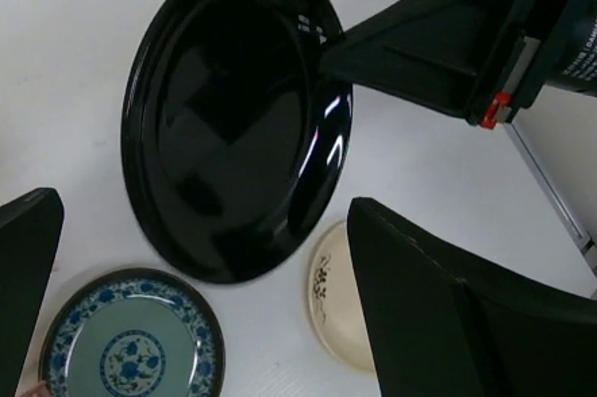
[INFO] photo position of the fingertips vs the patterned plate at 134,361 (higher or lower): higher
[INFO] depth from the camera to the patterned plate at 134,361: 43.2 cm
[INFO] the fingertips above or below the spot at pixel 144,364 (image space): above
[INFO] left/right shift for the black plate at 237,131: 1.2 cm to the right
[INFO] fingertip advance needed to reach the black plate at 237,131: 8.1 cm
